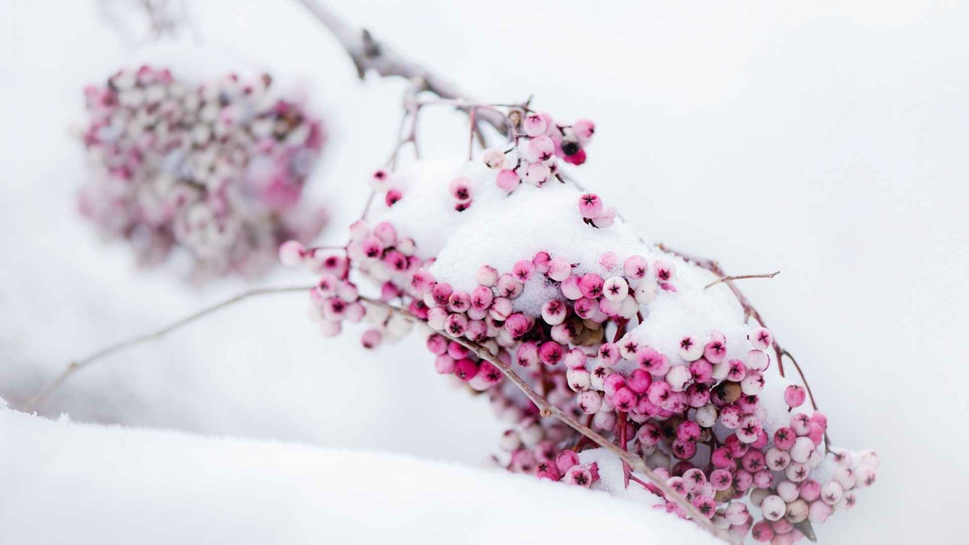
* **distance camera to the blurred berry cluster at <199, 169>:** 34 centimeters
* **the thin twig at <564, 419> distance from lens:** 21 centimeters
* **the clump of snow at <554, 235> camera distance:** 23 centimeters
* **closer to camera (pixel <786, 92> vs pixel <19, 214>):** Pixel <786, 92>
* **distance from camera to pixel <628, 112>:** 34 centimeters
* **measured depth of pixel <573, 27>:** 35 centimeters
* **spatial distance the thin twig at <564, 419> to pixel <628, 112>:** 17 centimeters
